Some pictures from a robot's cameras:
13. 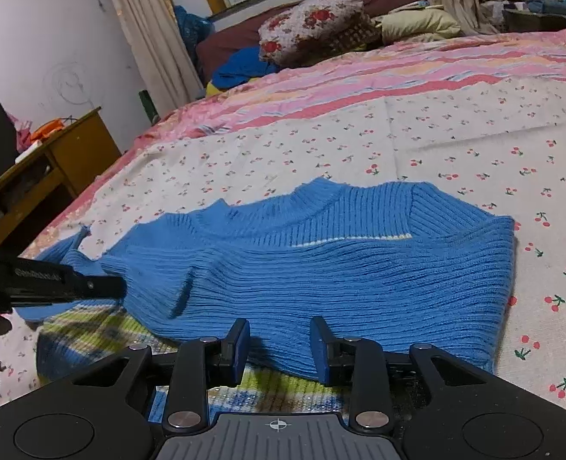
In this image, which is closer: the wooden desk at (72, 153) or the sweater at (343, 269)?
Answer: the sweater
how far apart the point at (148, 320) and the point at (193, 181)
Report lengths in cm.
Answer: about 27.5 cm
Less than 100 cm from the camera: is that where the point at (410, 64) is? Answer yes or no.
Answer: yes
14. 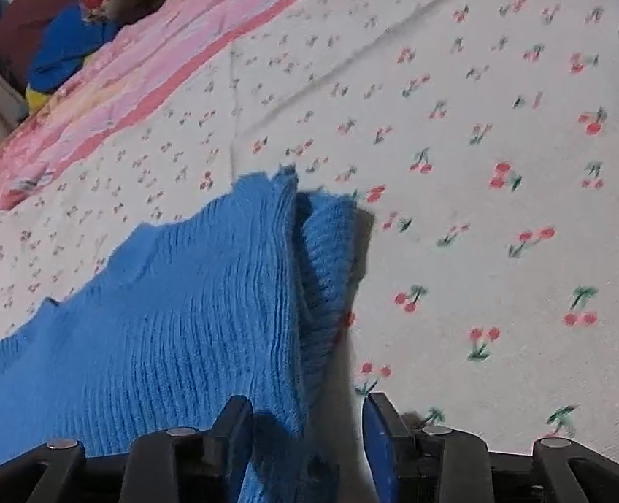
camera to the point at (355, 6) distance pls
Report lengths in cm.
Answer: about 41.0 cm
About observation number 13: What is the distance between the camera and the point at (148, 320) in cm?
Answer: about 20.3 cm
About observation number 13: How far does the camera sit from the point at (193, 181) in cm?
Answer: about 44.3 cm
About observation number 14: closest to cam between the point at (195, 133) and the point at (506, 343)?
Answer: the point at (506, 343)
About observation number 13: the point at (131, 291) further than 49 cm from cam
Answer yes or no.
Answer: no
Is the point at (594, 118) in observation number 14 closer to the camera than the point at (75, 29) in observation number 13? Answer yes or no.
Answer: yes
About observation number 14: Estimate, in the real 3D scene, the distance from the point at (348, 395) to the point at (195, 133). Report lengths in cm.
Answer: about 31.8 cm
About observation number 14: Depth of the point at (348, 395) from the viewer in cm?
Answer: about 18.0 cm
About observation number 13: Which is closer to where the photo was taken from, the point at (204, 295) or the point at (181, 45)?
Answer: the point at (204, 295)
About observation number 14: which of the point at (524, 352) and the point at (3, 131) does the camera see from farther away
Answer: the point at (3, 131)
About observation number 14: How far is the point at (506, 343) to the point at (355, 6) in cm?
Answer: about 34.0 cm
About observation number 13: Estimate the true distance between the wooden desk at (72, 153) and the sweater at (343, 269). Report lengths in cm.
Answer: about 145.1 cm
